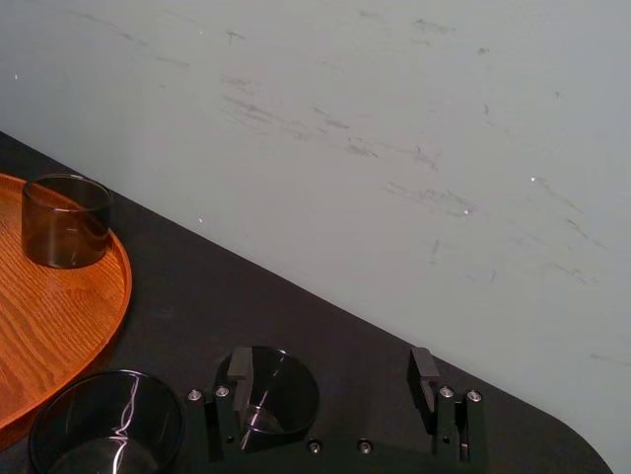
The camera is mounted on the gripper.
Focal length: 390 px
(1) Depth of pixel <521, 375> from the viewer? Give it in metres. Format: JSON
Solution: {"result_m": 0.409}
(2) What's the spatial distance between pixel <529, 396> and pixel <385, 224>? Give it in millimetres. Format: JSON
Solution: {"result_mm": 242}
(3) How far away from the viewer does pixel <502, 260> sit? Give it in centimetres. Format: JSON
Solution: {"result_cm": 37.8}
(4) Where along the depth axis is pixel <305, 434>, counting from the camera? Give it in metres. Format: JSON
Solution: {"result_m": 0.216}
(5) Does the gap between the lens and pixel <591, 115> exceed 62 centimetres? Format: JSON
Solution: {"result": false}
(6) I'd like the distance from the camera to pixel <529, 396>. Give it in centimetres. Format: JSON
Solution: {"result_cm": 41.2}
